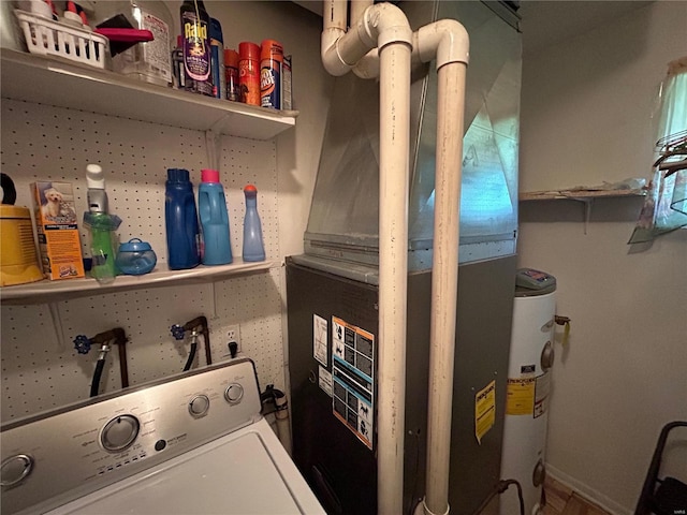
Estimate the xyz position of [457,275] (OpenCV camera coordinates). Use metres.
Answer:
(0.33, 0.05, 0.78)

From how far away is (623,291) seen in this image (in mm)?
1324

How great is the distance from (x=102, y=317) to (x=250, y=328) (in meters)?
0.49

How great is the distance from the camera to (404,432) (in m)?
0.72

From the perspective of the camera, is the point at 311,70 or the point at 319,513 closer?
the point at 319,513

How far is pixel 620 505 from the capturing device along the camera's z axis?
1.40m

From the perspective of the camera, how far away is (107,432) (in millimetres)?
693

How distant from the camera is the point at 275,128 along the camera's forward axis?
3.11ft

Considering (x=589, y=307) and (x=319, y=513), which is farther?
(x=589, y=307)

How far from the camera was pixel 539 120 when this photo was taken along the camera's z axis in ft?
5.03

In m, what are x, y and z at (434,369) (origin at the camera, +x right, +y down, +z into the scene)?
(0.25, 0.31, 0.75)

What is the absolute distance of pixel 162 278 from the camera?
2.36 ft

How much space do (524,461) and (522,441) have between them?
0.12 metres

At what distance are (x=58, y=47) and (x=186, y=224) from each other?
440 mm

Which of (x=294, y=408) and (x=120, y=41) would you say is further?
(x=294, y=408)

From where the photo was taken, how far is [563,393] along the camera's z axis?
1571mm

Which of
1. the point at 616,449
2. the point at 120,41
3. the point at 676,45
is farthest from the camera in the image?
the point at 616,449

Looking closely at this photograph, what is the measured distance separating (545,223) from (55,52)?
2037mm

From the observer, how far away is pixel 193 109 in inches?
30.9

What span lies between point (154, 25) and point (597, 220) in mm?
1940

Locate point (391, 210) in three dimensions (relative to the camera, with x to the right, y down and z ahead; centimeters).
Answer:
(11, -11, 63)

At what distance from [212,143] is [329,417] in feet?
3.51

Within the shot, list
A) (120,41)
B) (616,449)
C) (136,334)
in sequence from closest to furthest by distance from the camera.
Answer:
1. (120,41)
2. (136,334)
3. (616,449)
